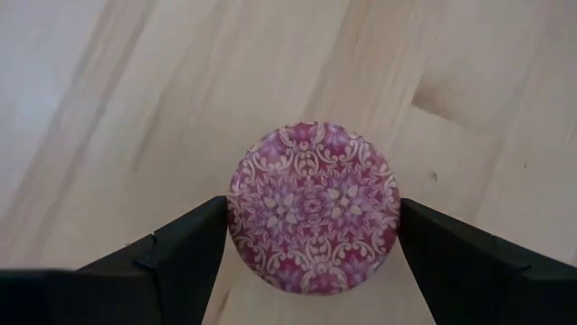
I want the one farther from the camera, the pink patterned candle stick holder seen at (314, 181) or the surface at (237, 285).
surface at (237, 285)
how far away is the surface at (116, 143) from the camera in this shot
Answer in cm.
14
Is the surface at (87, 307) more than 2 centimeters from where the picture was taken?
yes
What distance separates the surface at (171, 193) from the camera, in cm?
14
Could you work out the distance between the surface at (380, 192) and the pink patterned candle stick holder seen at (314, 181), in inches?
1
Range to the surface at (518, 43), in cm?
14
